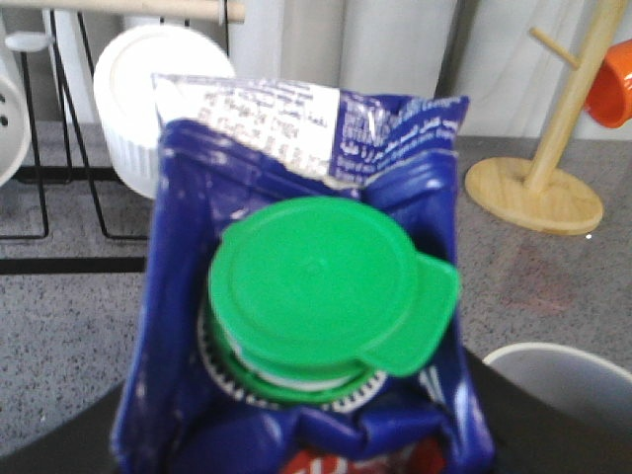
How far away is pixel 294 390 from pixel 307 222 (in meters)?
0.025

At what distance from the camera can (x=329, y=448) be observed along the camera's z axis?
0.069 meters

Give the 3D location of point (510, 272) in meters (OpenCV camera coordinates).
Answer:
(0.154, 0.045, 0.388)

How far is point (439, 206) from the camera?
0.260ft

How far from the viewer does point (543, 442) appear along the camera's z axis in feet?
0.221

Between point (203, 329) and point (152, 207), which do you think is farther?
point (152, 207)

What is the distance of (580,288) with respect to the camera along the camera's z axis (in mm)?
375

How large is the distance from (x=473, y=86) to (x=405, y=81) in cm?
8.1

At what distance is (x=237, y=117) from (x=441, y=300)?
0.047 metres

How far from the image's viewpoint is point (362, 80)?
556mm

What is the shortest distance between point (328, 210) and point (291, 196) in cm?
1.2

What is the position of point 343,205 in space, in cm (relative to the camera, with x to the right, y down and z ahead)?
(0.4, -0.1, 7.6)

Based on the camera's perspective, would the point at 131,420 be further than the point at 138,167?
No

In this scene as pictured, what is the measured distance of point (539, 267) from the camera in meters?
0.394

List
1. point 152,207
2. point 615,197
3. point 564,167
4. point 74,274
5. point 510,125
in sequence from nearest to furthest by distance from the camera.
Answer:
point 74,274 → point 152,207 → point 615,197 → point 564,167 → point 510,125

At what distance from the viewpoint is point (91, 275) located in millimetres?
346

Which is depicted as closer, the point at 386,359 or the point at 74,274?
the point at 386,359

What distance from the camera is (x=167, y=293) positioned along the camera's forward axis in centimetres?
7.1

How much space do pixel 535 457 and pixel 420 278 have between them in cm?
2.8

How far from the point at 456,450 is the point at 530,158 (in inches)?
21.58

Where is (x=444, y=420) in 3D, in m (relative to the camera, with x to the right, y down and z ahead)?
(0.019, 0.030, 0.071)

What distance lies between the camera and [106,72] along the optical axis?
245mm

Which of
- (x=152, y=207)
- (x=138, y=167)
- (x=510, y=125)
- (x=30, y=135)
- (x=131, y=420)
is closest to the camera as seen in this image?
(x=131, y=420)
